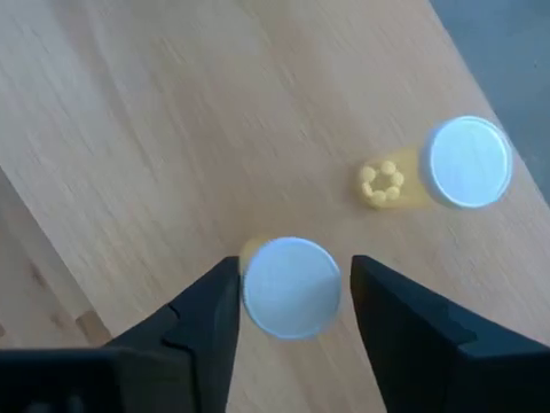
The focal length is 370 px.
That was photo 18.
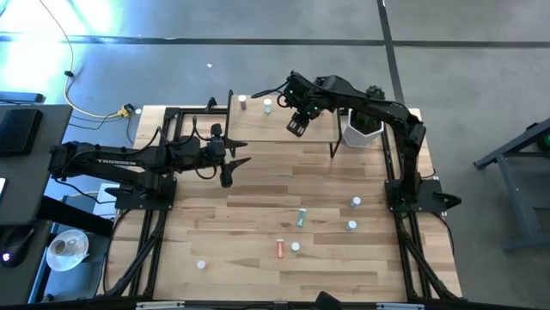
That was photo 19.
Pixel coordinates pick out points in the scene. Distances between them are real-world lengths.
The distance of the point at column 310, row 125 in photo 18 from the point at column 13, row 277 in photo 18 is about 255 mm.
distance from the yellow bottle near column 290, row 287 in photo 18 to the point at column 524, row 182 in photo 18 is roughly 150 mm
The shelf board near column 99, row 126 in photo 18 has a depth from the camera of 148 mm.
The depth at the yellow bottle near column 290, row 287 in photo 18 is 95 mm.
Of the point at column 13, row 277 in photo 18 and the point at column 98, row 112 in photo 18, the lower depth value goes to the point at column 98, row 112 in photo 18.
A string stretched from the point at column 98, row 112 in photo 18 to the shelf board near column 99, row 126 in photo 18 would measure 6 mm.
